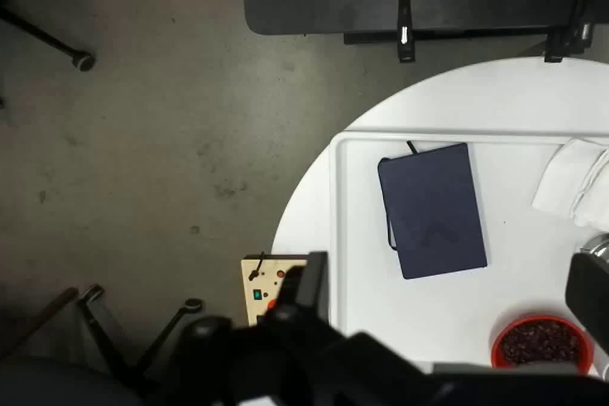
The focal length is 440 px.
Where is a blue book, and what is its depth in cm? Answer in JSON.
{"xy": [425, 179], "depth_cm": 72.1}
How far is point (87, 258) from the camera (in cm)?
179.1
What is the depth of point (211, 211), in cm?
165.7
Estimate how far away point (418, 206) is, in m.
0.735
